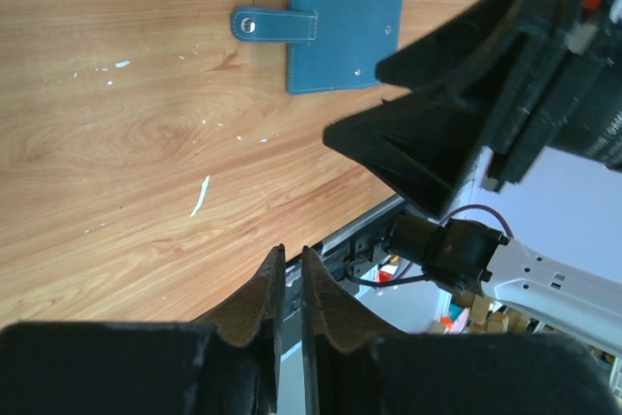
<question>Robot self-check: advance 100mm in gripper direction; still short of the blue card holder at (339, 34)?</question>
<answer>yes</answer>
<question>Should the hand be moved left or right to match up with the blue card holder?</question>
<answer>right</answer>
